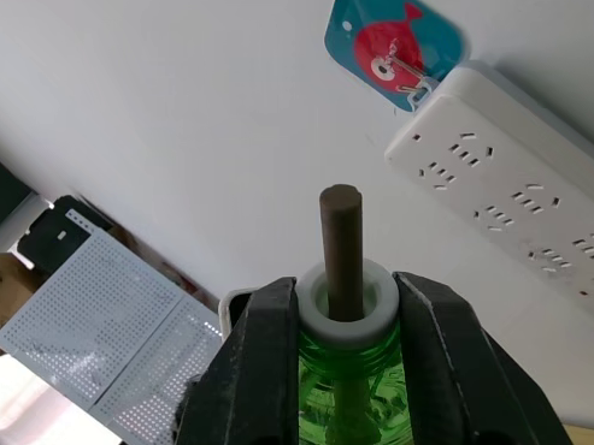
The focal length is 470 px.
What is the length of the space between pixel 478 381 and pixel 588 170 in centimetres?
17.0

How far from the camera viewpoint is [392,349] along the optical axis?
90 mm

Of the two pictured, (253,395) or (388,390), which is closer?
(253,395)

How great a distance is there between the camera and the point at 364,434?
0.10 meters

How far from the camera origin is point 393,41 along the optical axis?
21.9 cm

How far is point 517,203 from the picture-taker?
22.6 centimetres

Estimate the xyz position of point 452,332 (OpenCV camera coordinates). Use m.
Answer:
(0.024, 0.017, 0.071)

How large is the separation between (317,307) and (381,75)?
18.0cm

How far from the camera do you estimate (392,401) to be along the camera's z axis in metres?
0.10

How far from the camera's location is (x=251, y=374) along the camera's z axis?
0.215 ft

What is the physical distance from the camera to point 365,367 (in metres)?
0.09

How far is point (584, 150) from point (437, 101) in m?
0.06

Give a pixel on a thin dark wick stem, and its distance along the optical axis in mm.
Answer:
[342, 255], 82 mm

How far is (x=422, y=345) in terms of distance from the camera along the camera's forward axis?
0.08 m

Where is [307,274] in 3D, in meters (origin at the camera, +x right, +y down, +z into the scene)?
(0.002, 0.011, 0.096)

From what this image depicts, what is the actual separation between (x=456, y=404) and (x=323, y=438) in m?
0.05

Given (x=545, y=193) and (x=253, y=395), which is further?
(x=545, y=193)

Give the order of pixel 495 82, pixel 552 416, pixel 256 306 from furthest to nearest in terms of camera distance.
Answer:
pixel 495 82 > pixel 256 306 > pixel 552 416
